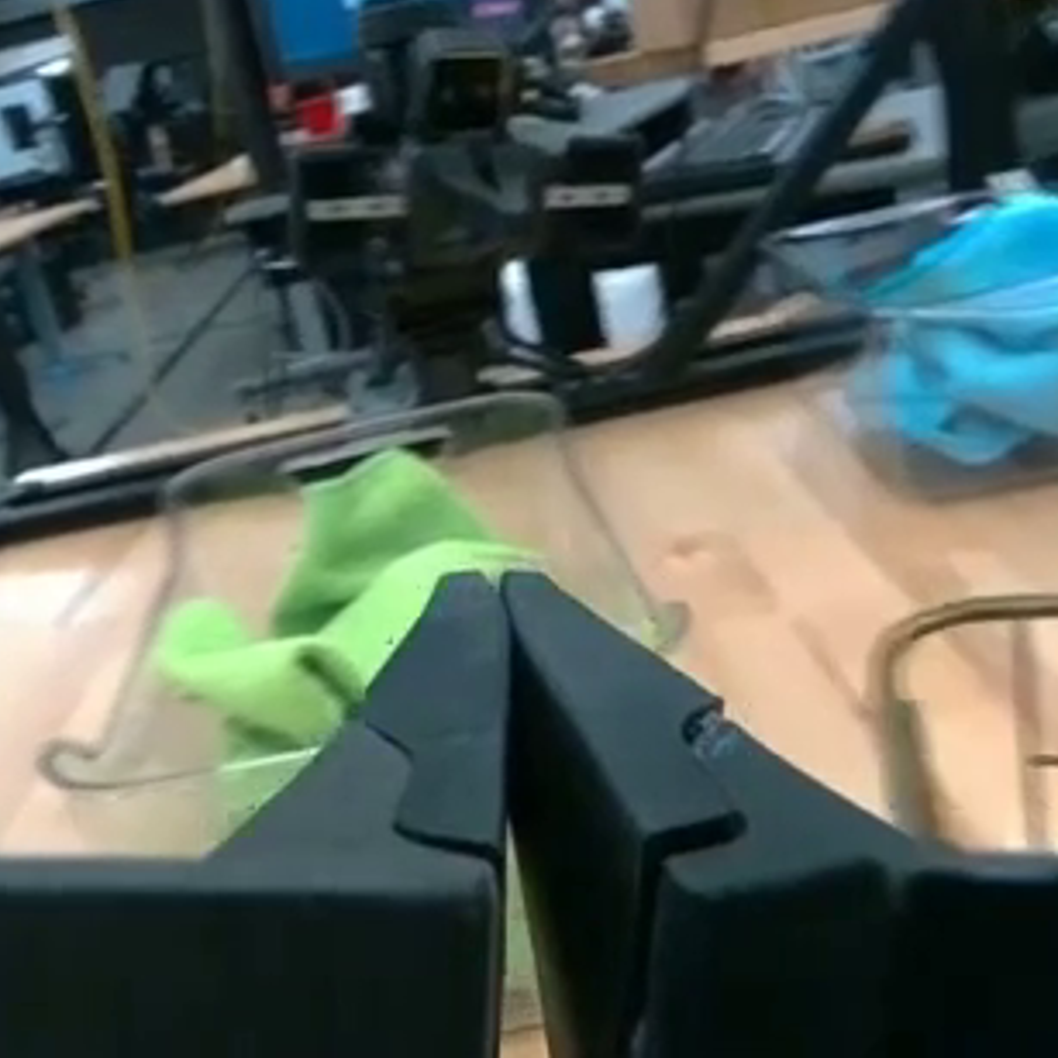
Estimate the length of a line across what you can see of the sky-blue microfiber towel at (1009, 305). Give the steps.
True span ≈ 11.6 cm
Edges: (993, 206), (1032, 440)
Span in the image = √((1032 - 993)² + (440 - 206)²) = 237 px
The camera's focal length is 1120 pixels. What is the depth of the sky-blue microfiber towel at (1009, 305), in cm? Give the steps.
Distance from the camera = focal length · true span / span in the image = 1120 · 11.6 / 237 = 54.8 cm
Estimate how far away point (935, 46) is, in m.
0.698
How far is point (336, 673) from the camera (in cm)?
35.1
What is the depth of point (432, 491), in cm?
49.1
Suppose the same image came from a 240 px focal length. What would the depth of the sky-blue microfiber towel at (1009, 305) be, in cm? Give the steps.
Distance from the camera = focal length · true span / span in the image = 240 · 11.6 / 237 = 11.7 cm
